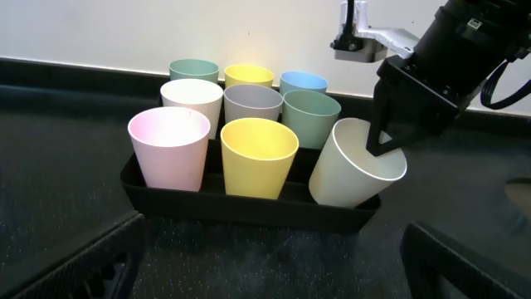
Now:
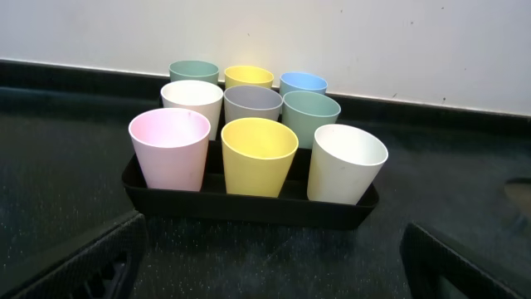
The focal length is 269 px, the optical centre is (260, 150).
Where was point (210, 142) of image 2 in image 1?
[209, 141]
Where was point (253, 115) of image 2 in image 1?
[253, 114]
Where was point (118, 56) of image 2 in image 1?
[117, 55]
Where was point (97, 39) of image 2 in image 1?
[97, 37]
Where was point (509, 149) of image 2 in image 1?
[509, 150]
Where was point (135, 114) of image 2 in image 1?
[135, 112]
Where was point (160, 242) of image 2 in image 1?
[159, 241]
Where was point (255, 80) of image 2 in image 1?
[255, 79]
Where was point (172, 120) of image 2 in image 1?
[171, 118]
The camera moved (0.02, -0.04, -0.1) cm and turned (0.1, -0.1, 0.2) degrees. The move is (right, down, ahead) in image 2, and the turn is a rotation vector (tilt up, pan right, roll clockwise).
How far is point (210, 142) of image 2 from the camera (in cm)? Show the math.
Match in image 1: (209, 141)
Lens distortion: small
Corrected for the turn = (209, 141) rotated by (-0.1, 0.1, -0.2) degrees = (209, 142)
Disparity in x = 209 - 210 = -1 px, too small to triangulate
Depth ≈ 33.1 cm
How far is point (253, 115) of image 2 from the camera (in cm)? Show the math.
Match in image 1: (253, 114)
Lens distortion: small
Corrected for the turn = (253, 114) rotated by (-0.1, 0.1, -0.2) degrees = (253, 115)
Disparity in x = 253 - 253 = 0 px, too small to triangulate
Depth ≈ 32.5 cm
